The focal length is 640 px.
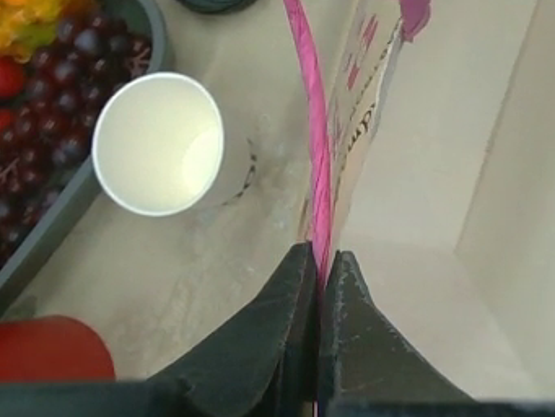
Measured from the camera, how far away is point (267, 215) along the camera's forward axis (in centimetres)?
49.6

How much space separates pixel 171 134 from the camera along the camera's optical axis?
1.364ft

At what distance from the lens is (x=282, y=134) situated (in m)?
0.50

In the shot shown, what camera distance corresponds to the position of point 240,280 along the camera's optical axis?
498 mm

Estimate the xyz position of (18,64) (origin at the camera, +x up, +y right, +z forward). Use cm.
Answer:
(11.7, -20.6, 52.8)

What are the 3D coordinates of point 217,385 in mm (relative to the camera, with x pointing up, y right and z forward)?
(-20, -6, 74)

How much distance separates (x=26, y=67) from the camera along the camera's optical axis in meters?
0.53

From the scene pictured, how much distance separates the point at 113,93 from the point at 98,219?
0.349ft

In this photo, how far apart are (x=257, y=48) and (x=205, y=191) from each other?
167mm

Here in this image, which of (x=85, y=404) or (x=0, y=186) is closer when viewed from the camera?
(x=85, y=404)

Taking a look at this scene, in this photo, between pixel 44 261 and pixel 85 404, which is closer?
pixel 85 404

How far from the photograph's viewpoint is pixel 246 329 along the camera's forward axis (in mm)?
95

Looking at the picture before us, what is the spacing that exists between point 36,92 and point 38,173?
0.233ft

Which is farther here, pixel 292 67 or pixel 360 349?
pixel 292 67

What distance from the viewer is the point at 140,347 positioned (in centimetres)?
51.7

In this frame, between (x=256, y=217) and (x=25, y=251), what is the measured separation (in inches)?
6.49

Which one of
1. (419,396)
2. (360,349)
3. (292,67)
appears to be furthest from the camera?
(292,67)

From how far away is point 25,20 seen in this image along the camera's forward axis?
0.47 meters

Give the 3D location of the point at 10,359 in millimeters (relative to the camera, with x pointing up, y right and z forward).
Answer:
(-92, -164, 425)

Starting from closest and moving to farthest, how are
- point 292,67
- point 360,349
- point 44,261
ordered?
point 360,349 → point 292,67 → point 44,261

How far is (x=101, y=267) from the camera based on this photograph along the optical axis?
0.53 metres

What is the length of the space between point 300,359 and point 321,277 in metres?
0.04

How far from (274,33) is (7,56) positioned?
21.1 cm
